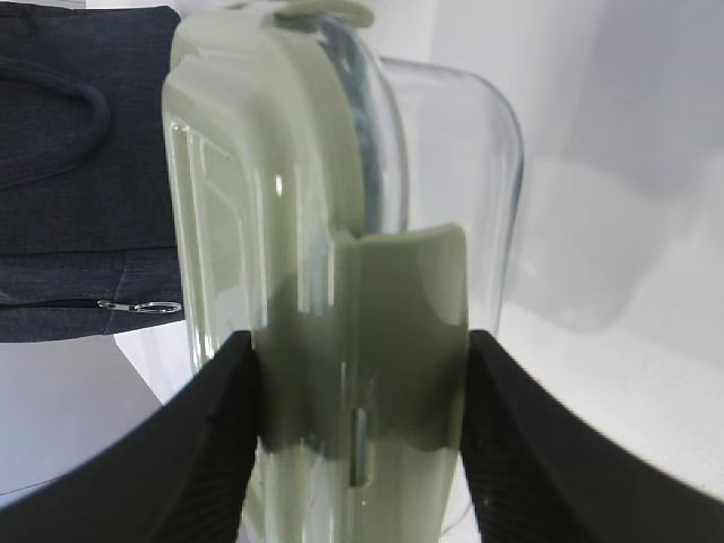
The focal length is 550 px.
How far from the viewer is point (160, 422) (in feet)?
0.27

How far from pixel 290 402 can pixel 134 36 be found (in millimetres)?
386

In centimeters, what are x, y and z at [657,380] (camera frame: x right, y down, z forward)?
(8.7, 3.8, 16.6)

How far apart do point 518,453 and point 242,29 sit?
9.0cm

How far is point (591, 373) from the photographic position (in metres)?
0.18

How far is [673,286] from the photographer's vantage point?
0.520ft

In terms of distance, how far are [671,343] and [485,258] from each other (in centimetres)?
7.3

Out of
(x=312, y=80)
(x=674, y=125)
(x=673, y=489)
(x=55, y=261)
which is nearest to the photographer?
(x=673, y=489)

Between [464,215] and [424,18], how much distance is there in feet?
0.27

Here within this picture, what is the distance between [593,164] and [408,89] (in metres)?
0.08

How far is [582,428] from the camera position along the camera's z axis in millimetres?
81

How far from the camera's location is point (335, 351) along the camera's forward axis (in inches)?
3.66

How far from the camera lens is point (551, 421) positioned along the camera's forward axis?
0.270 feet

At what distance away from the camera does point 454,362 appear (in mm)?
103

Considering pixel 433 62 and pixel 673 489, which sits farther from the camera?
pixel 433 62

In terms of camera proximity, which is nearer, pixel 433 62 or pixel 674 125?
pixel 674 125

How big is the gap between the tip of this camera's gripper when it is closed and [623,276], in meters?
0.10

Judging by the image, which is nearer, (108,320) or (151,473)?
(151,473)

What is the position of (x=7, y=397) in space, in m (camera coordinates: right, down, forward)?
(-0.636, 0.261, 0.995)

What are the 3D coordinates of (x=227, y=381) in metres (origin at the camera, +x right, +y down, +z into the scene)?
(-0.023, 0.022, 0.093)

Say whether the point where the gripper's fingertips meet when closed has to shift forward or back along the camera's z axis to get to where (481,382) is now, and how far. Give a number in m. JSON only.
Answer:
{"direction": "back", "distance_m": 0.024}

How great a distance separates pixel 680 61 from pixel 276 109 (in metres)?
0.12

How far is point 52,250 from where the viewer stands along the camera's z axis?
0.32 m

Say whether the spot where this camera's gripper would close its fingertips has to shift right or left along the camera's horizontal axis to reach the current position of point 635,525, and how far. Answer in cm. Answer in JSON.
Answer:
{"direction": "right", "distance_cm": 2.9}

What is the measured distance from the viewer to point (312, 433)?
10.3 cm

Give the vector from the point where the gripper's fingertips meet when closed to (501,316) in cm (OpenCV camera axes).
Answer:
(5.3, 0.0, 9.1)

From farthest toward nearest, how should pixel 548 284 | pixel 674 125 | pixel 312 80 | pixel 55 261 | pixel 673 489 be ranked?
pixel 55 261, pixel 548 284, pixel 674 125, pixel 312 80, pixel 673 489
